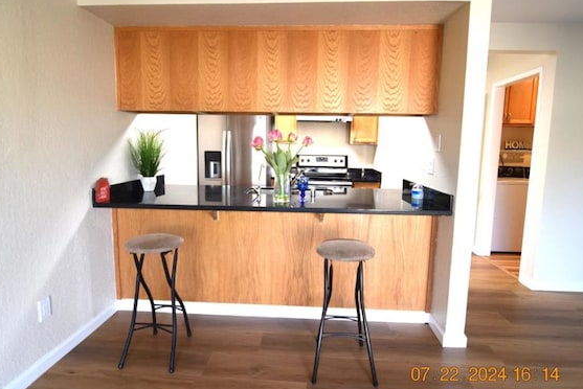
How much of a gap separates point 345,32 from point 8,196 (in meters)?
2.23

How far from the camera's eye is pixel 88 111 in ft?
7.02

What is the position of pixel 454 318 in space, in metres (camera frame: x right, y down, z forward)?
(1.07, 0.81, 2.16)

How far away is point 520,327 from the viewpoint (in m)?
2.48

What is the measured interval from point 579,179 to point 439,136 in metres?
1.76

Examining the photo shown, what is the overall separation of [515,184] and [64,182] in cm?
464

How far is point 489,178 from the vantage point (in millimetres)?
3920

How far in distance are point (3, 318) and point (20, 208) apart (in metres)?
0.54

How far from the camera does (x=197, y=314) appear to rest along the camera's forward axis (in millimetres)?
2536

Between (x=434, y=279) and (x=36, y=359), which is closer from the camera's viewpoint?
(x=36, y=359)

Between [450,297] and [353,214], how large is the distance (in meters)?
0.82

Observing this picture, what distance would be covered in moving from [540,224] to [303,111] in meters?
2.49

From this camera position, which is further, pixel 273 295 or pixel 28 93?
pixel 273 295

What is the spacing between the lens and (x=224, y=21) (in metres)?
2.23

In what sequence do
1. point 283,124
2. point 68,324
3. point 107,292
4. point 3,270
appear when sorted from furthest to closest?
point 283,124, point 107,292, point 68,324, point 3,270

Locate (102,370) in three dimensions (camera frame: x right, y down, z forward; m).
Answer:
(-1.10, 1.02, 1.91)

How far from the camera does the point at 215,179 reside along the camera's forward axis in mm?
3614

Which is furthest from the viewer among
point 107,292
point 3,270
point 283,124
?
point 283,124

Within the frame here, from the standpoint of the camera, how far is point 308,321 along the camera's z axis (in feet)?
8.13

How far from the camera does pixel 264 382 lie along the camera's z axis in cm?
184

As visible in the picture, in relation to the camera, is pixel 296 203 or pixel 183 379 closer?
pixel 183 379

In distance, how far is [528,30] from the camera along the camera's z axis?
2.85 meters

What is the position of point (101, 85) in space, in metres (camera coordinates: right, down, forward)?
(-1.34, -0.77, 2.24)
